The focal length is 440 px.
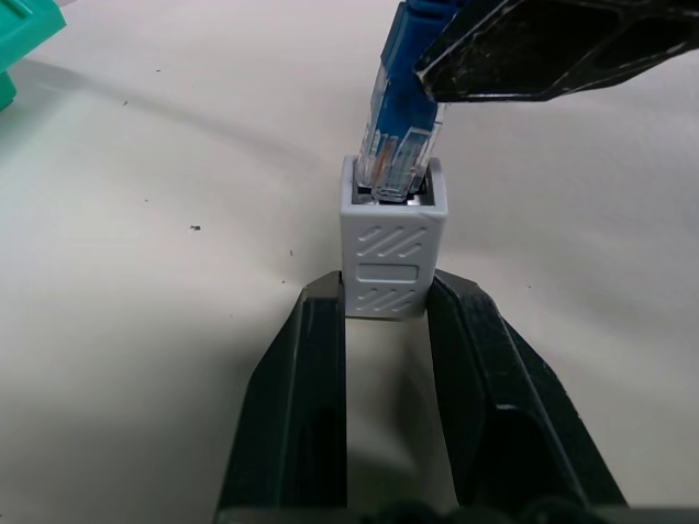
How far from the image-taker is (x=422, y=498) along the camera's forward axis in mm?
81

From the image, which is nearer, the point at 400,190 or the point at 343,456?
the point at 343,456

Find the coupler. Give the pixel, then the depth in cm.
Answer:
(390, 244), 8.5 cm

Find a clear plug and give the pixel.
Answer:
[397, 163]

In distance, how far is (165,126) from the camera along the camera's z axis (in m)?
0.16

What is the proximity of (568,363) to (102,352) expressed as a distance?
10.8 cm

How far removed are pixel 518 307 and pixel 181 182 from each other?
10.7 centimetres

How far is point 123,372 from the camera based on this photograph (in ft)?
0.32

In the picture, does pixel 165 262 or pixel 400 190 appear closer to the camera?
pixel 400 190

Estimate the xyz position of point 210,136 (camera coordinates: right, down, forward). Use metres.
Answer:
(-0.050, -0.046, 0.157)

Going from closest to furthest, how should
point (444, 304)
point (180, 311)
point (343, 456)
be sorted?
1. point (343, 456)
2. point (444, 304)
3. point (180, 311)

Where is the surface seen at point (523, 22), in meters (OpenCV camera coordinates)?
(0.023, -0.032, 0.057)

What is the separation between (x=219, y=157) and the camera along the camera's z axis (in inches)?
5.87

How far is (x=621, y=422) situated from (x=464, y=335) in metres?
0.05

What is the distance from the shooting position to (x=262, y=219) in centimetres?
12.9

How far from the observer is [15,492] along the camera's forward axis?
0.08 m

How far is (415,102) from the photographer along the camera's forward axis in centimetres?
7.5

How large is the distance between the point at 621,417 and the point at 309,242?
0.282ft

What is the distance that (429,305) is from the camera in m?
0.09
